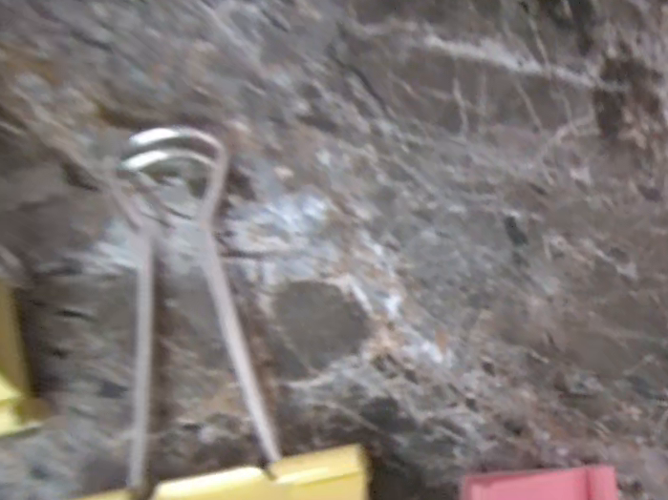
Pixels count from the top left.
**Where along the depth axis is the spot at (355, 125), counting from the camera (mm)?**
121

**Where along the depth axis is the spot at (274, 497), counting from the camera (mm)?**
108

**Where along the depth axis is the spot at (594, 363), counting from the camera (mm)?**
102

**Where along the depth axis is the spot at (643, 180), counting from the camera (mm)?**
106

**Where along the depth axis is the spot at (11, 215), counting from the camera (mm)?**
135

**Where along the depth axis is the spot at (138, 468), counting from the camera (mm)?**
121

